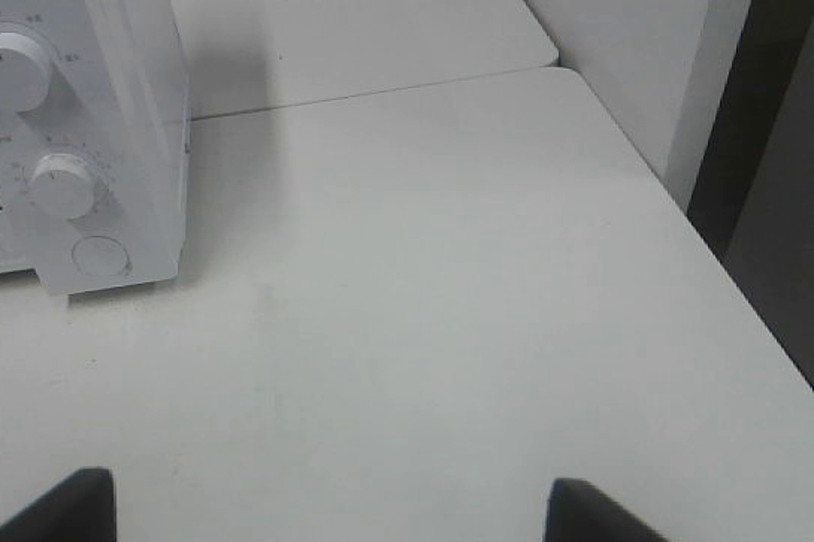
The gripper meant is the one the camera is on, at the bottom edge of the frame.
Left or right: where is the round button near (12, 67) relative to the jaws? left
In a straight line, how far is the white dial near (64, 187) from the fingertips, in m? approx. 0.369m
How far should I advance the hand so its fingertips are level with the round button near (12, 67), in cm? approx. 30.7cm
